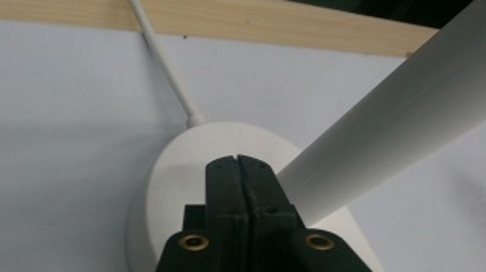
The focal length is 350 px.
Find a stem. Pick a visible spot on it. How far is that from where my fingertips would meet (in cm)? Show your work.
Where the fingertips would meet: pixel (232, 187), depth ≈ 11.4 cm
Stem: pixel (418, 104), depth ≈ 7.9 cm
Ahead = object depth - fingertip depth = 7.9 - 11.4 = -3.5 cm
Right of the fingertips ≈ 3.9 cm
Down from the fingertips ≈ -2.1 cm
Distance = sqrt(ahead^2 + right^2 + down^2) = sqrt((-3.5)^2 + 3.9^2 + (-2.1)^2) = 5.6 cm
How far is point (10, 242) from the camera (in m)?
0.13
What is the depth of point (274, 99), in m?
0.24
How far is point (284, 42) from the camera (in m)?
0.33
